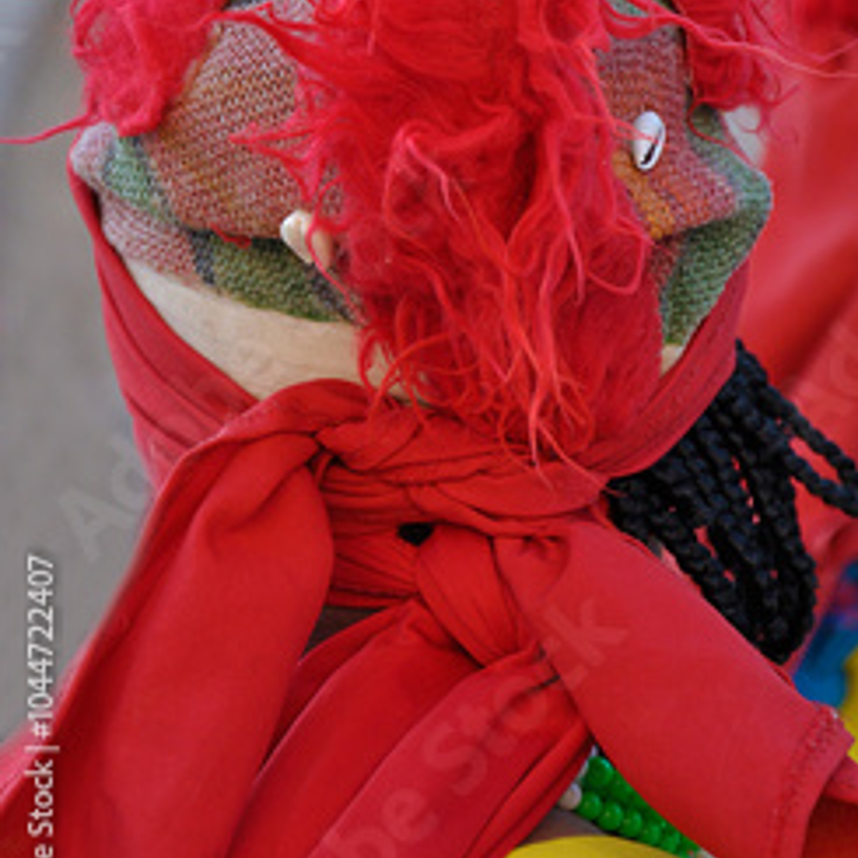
1. From the camera, how far is the black braided tassel near (747, 506) in cm?
Maybe 93.4 cm.
